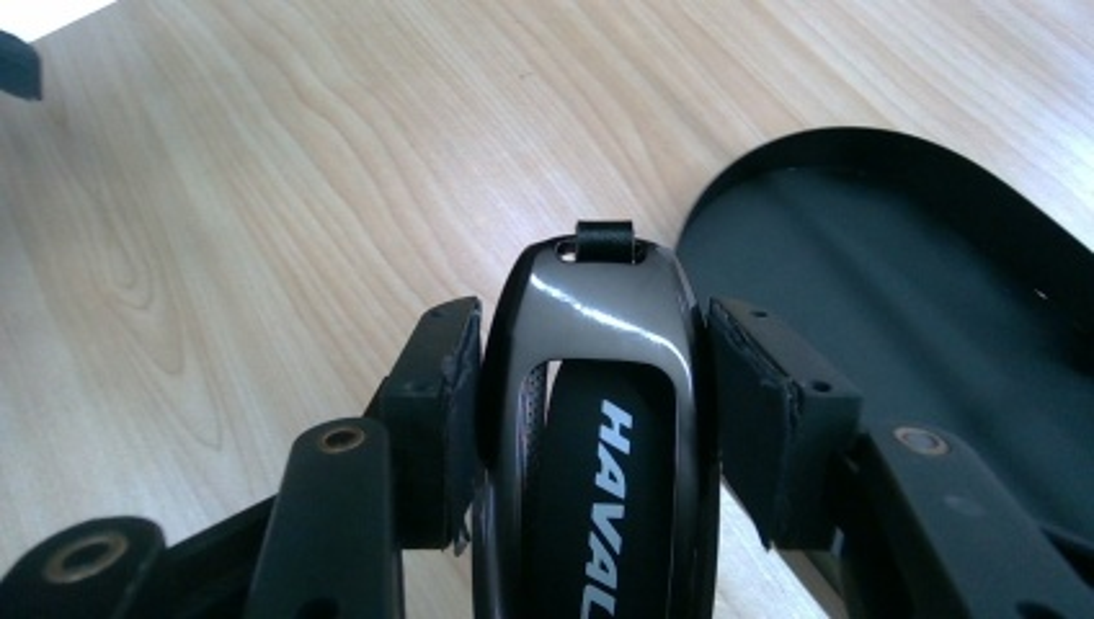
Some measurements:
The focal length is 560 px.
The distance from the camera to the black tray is 0.24 metres.
